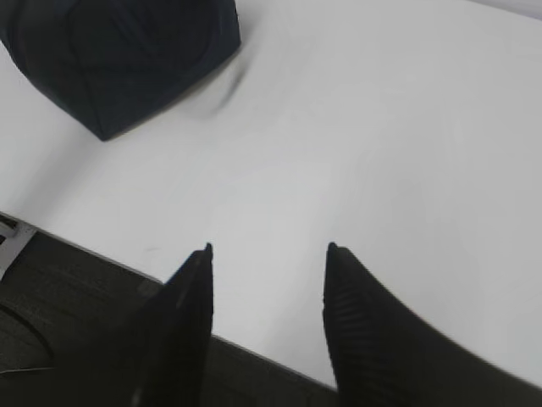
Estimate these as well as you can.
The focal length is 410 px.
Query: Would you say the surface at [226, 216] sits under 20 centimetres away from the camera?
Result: No
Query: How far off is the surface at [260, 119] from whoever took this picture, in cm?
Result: Roughly 50.6 centimetres
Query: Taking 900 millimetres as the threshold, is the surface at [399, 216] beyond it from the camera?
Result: No
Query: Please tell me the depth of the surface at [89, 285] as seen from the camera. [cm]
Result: Roughly 111.5 centimetres
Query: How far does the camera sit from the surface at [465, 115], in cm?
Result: Roughly 52.0 centimetres
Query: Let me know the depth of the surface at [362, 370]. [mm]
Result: Roughly 84 millimetres
